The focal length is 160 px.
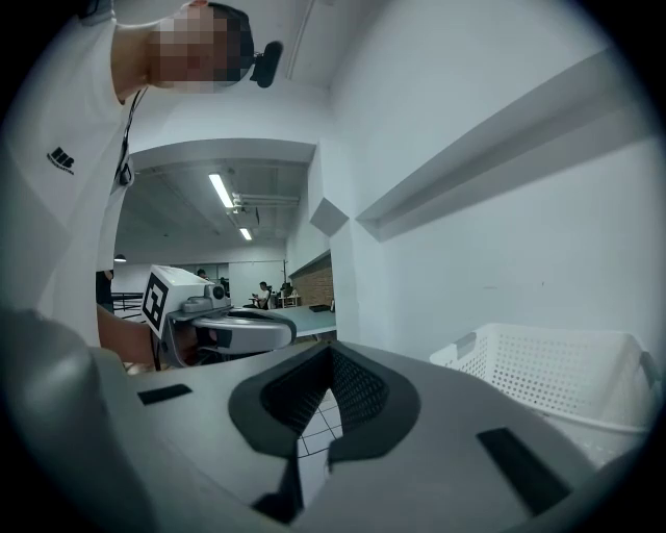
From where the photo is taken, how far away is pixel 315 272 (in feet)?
8.247

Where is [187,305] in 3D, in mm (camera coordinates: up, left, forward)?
(-41, 144, 121)

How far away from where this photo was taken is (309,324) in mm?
1368

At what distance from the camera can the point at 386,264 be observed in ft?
2.986

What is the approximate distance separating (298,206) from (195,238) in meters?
4.213

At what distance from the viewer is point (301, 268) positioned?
3.017m

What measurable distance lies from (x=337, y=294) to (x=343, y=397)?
42.66 inches

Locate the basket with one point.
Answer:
(562,374)

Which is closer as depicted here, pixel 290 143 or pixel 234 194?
pixel 290 143

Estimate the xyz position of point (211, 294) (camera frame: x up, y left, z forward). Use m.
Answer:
(-0.035, 0.145, 0.160)

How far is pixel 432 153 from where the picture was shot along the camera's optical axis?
0.399m

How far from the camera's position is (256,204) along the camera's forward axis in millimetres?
2856

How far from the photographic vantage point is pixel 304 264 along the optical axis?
2647 mm

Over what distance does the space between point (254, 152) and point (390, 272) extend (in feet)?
4.274

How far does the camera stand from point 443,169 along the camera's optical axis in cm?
45.3

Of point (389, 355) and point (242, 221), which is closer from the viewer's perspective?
point (389, 355)

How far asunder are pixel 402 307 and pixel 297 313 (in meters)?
1.302

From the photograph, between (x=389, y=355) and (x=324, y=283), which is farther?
(x=324, y=283)
